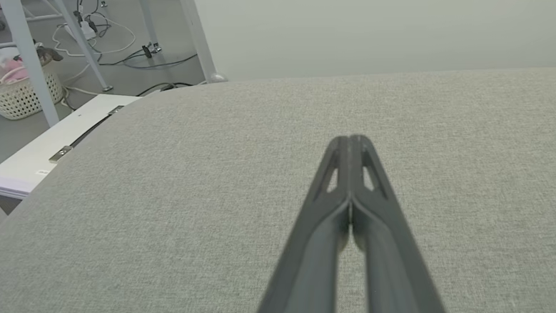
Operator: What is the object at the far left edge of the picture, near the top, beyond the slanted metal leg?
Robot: a white woven-look basket
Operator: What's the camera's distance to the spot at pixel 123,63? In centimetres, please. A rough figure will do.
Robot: Roughly 163cm
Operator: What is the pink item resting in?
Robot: The pink item is in the white basket.
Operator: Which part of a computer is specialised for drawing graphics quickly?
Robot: the GPU
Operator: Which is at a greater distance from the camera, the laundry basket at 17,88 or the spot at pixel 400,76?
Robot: The laundry basket at 17,88
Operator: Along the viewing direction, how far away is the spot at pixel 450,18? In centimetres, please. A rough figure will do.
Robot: Roughly 58cm
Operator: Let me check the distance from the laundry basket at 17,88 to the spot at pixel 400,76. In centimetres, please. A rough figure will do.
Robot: Roughly 136cm
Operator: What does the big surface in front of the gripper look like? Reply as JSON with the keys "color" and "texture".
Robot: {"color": "grey-beige", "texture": "woven fabric"}
